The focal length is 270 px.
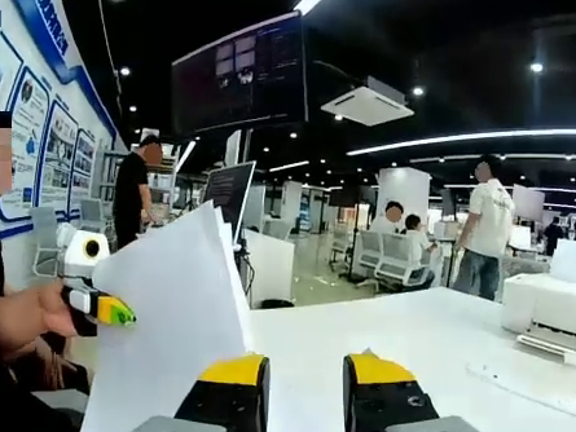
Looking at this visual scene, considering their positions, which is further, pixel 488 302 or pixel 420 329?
pixel 488 302

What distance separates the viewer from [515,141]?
340.6cm

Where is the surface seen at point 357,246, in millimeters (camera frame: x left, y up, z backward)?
(-1008, -436, -3831)

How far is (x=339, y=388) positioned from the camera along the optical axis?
13.54 inches

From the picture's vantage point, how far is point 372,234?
3.379 m

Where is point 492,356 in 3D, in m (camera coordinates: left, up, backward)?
(-0.435, -0.296, -0.402)

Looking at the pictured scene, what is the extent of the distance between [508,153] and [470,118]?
4.902ft

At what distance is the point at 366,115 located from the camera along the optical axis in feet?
11.464

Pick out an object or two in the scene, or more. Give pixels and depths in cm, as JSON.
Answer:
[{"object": "table", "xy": [447, 340], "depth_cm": 50.7}]

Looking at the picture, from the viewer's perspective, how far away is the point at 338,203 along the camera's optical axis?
5.009 metres

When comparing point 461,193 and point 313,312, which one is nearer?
point 313,312

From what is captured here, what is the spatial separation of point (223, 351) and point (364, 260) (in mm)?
3604

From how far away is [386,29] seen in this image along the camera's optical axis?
208.0 cm

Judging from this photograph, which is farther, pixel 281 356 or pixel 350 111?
pixel 350 111

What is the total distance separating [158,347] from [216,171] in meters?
0.797

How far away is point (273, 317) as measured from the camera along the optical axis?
2.047 feet

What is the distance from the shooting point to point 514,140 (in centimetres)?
338.9

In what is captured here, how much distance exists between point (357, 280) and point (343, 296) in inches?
27.18
